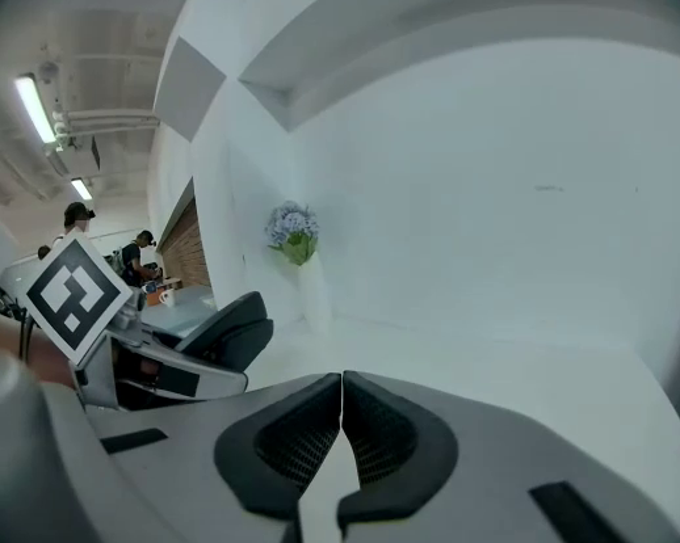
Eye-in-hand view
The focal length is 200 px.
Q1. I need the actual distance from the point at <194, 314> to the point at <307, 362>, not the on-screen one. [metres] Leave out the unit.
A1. 0.804

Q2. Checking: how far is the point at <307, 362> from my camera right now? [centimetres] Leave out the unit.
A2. 37.8

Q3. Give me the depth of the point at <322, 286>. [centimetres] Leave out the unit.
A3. 46.9

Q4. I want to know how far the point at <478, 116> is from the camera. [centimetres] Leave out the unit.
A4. 24.7

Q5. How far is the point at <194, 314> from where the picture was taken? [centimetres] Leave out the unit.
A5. 84.7

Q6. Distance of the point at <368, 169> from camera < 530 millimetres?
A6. Yes.

